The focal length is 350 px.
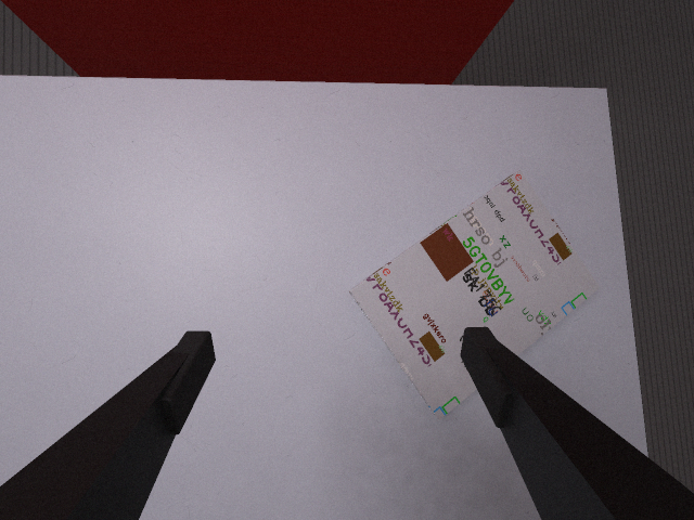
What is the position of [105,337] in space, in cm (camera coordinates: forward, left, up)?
(34.3, 23.8, -7.7)

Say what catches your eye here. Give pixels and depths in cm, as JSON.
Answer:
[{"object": "book", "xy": [474, 284], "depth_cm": 38.2}]

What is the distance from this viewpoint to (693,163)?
1502mm

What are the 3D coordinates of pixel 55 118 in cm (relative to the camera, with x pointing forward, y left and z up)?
(35.2, 29.5, 14.3)

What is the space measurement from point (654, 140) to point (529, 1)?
2.599 ft

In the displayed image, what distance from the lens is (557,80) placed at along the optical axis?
1.442m

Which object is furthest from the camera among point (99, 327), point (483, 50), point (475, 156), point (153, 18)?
point (483, 50)

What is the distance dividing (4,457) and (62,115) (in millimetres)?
335

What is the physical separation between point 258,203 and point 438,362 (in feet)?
0.844

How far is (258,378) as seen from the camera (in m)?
0.360

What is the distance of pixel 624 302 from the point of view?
423 millimetres

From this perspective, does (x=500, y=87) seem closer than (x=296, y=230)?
No

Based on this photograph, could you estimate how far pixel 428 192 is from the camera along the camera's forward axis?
15.74 inches

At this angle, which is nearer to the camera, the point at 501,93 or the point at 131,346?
the point at 131,346

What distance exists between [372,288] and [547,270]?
0.204m

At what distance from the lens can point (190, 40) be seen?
26.91 inches

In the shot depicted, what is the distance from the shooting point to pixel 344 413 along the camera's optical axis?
1.209 feet

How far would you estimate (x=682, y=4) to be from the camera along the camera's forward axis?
1.557 meters
